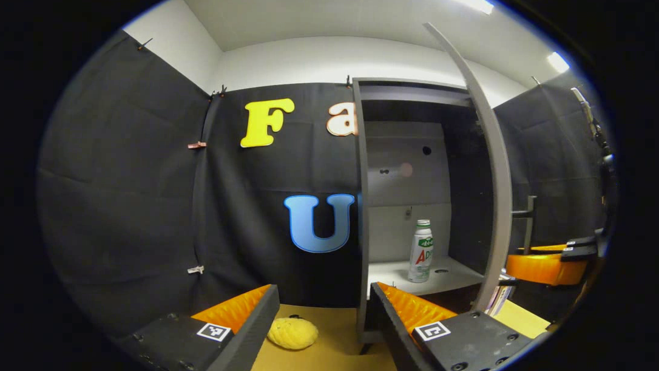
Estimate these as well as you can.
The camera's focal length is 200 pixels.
How much distance separates the camera from point <477, 238>? Answer: 43.3 cm or so.
What depth would a depth sensor at the camera report for the yellow lemon-shaped toy seen at <292, 332>? Answer: Close to 45.4 cm.
please estimate depth for point <306, 181> Answer: It's roughly 85.1 cm from the lens.
How far back from the lens is point <294, 114>? Answer: Estimated at 89.8 cm.
What is the direct line distance between the yellow lemon-shaped toy seen at <292, 332> and point <310, 207>? Answer: roughly 57.7 cm
